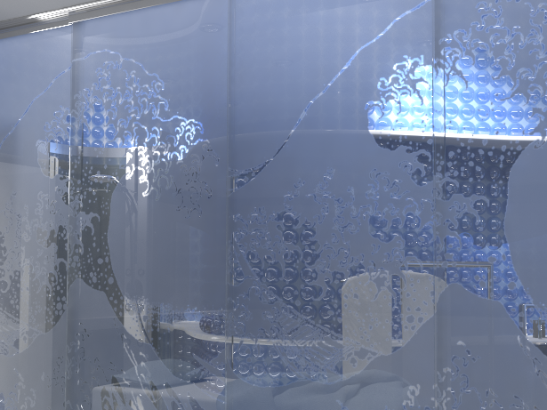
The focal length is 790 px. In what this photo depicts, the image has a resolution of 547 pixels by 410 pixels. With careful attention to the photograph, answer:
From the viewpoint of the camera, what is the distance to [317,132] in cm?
368

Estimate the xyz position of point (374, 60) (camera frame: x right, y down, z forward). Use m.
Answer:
(0.45, -0.65, 3.57)

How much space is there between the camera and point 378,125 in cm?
354

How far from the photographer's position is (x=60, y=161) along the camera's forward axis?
451cm

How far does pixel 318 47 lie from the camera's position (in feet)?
12.2

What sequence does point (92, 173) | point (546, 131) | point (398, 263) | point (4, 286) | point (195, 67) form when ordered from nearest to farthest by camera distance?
point (546, 131)
point (398, 263)
point (195, 67)
point (92, 173)
point (4, 286)

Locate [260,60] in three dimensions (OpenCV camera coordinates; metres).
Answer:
(-0.07, -0.70, 3.86)

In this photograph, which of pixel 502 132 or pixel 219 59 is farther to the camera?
pixel 219 59

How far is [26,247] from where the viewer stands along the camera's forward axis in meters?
4.60

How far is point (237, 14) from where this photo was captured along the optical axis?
12.9ft

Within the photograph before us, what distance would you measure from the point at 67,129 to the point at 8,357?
139 cm

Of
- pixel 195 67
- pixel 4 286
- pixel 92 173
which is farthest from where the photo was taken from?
pixel 4 286

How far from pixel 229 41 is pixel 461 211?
4.79 ft

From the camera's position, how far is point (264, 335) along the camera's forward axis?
3.73 meters

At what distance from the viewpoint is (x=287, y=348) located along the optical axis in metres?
3.67

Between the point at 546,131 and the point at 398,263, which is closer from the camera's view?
the point at 546,131

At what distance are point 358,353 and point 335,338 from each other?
13cm

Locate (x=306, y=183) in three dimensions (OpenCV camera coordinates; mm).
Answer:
(153, -99, 3685)

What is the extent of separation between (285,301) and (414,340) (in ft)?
2.10

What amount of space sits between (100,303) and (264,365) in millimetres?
1071

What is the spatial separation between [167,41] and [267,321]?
157 centimetres

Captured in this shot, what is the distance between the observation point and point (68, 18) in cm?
456

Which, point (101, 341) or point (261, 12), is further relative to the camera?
point (101, 341)
